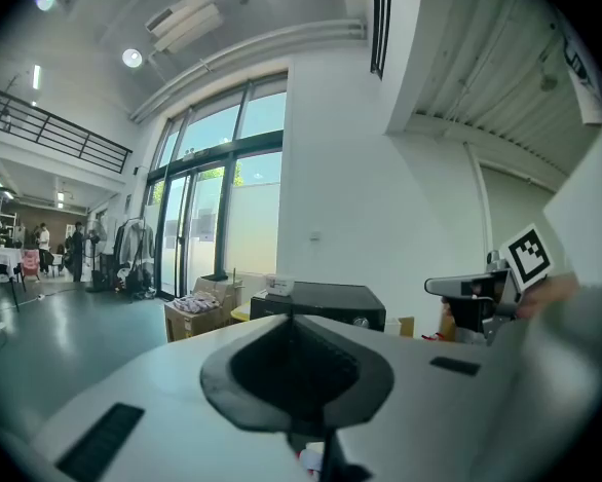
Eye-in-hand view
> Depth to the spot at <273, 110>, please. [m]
2.18 m
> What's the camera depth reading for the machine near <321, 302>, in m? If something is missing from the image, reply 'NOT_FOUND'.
0.65 m
